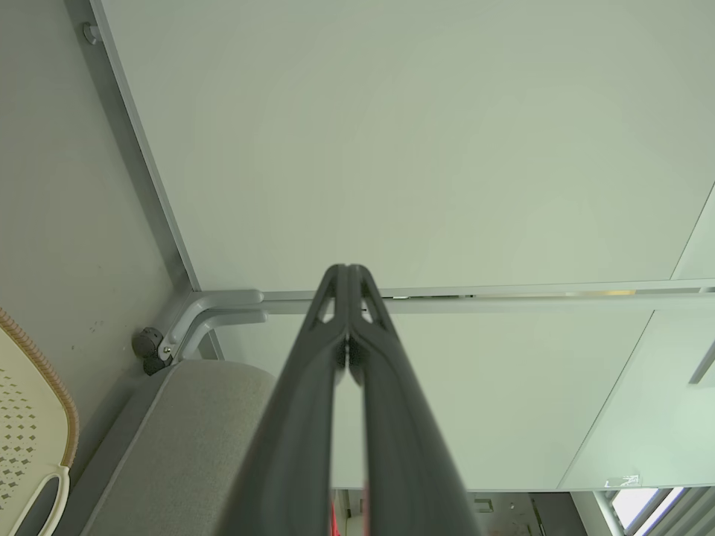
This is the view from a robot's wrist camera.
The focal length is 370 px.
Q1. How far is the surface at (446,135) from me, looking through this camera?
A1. 68.9 cm

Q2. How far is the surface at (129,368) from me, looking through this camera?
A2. 74.2 cm

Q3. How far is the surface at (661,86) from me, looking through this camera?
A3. 63.1 cm

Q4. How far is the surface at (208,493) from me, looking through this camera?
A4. 52.4 cm

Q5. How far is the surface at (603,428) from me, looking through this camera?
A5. 123.1 cm

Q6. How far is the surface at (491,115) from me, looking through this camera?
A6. 66.7 cm

